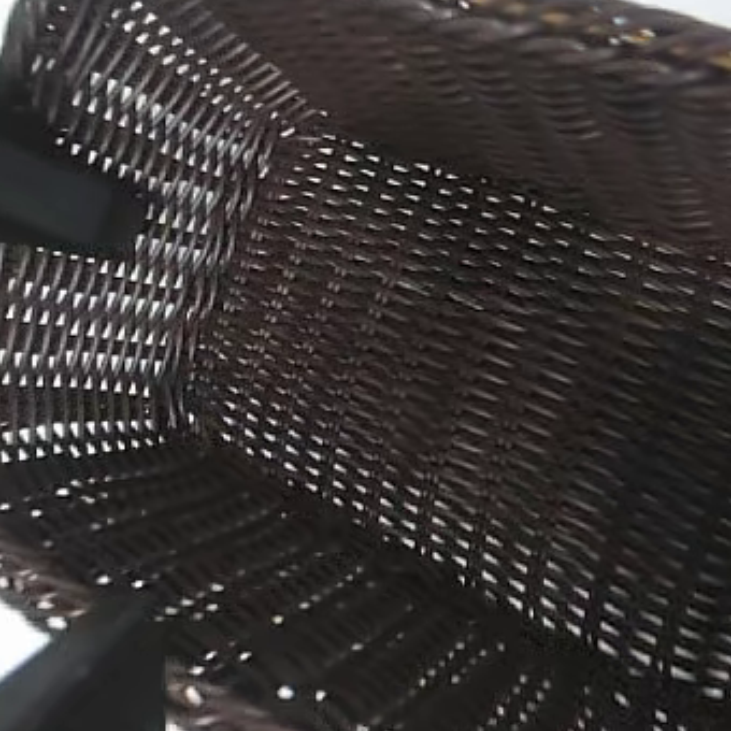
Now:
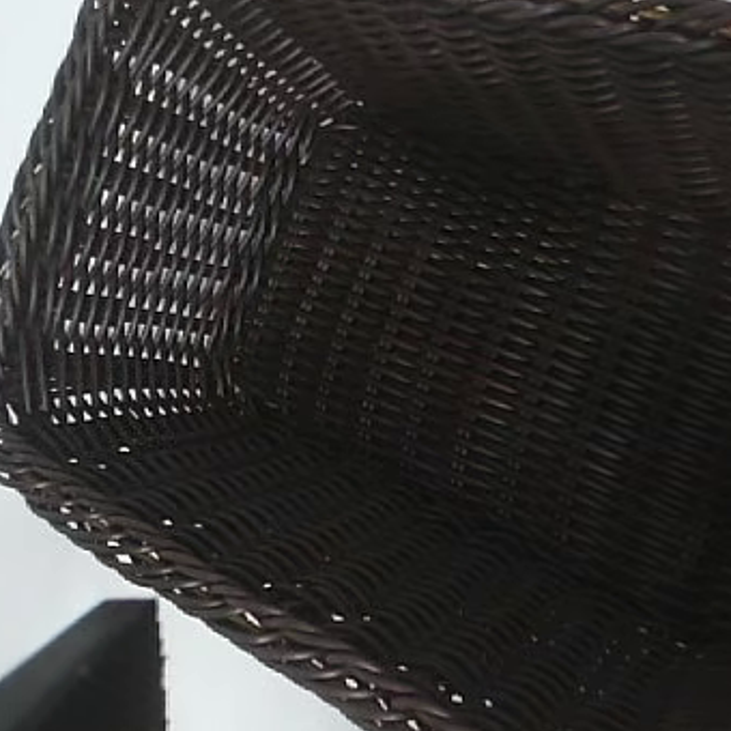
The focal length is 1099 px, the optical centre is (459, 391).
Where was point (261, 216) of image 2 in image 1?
[216, 234]
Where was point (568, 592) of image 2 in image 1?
[541, 655]
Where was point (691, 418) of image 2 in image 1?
[675, 468]
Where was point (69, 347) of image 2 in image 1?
[4, 379]
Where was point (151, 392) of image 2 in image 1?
[95, 425]
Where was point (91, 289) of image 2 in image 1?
[27, 316]
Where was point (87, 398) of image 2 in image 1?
[23, 434]
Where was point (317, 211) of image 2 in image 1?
[276, 230]
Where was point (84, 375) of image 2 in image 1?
[21, 409]
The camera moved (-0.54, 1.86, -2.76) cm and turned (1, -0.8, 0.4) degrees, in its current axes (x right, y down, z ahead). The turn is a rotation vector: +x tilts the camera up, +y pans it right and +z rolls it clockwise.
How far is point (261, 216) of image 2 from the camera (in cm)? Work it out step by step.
In image 1: (216, 234)
Lens distortion: small
Without the rotation = (216, 234) rotated by (-1, 0.8, -0.4) degrees = (232, 256)
Disparity in y = 256 − 216 = 40 px
Pixels from centre = 256 − 391 = -135 px
Depth = (focal length × move down − pixels from centre × move ahead) ÷ disparity = (1099 × 1.86 − (-135) × (-2.76)) ÷ 40 = (2044.14 − 372.6) ÷ 40 = 1671.54 ÷ 40 = 41.8 cm
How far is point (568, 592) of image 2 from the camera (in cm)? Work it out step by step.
In image 1: (541, 655)
Lens distortion: small
Without the rotation = (541, 655) rotated by (-1, 0.8, -0.4) degrees = (559, 675)
Disparity in y = 675 − 592 = 83 px
Pixels from centre = 675 − 391 = 284 px
Depth = (focal length × move down − pixels from centre × move ahead) ÷ disparity = (1099 × 1.86 − 284 × (-2.76)) ÷ 83 = (2044.14 − (-783.84)) ÷ 83 = 2827.98 ÷ 83 = 34.1 cm
